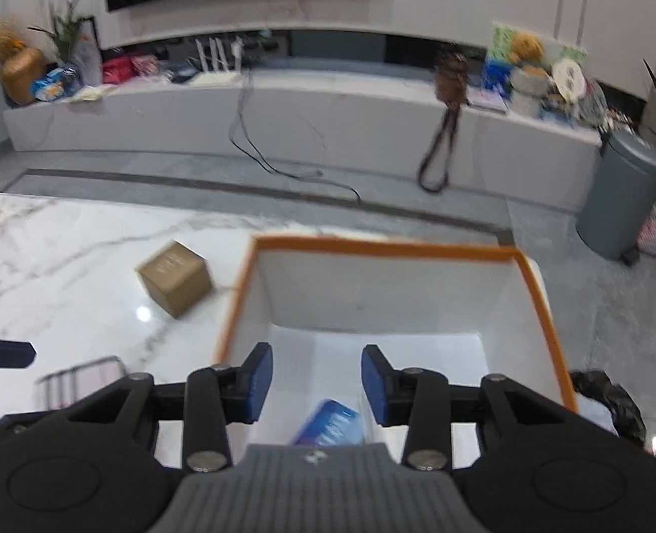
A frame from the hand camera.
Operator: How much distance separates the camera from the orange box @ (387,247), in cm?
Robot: approximately 27.5 cm
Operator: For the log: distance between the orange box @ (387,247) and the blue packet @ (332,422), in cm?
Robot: approximately 13.9 cm
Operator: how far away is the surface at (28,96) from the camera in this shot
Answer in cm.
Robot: approximately 146.7 cm
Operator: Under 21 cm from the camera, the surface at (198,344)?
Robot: no
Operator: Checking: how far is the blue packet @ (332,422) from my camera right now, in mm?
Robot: approximately 271 mm
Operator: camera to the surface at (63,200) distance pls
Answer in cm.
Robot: approximately 52.7 cm
